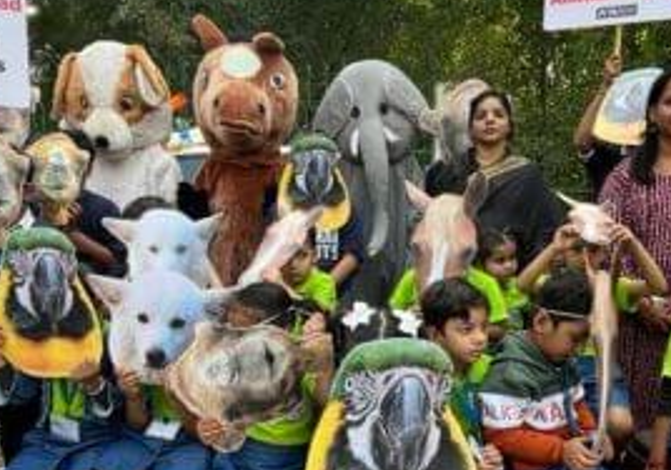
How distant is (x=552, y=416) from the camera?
2344 mm

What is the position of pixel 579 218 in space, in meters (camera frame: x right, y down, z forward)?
(0.78, -0.05, 2.48)

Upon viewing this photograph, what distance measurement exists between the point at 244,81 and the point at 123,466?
1546 mm

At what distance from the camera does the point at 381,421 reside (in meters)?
2.11

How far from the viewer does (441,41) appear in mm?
8954

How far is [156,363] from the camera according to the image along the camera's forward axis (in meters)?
2.27

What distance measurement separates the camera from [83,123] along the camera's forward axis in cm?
329

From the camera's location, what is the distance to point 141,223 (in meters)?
2.55

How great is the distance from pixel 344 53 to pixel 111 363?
7857mm

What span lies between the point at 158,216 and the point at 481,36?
21.8 feet

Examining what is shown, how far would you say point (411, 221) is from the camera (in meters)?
3.30

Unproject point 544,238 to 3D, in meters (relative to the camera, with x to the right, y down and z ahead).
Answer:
(0.82, 0.02, 3.03)

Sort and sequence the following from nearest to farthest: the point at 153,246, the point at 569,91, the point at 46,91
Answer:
the point at 153,246, the point at 569,91, the point at 46,91

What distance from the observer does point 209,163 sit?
3.35m

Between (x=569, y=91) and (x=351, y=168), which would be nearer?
(x=351, y=168)

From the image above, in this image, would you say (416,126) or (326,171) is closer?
(326,171)

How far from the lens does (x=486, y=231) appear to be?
2891mm

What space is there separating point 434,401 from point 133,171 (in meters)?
1.75

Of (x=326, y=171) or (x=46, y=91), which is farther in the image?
(x=46, y=91)

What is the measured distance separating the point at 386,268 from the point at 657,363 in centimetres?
113

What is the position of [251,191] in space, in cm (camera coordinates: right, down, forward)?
(-34, -17, 323)

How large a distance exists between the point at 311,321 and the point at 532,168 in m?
1.31

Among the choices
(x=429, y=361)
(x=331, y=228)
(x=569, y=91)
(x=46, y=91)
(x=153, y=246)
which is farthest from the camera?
(x=46, y=91)
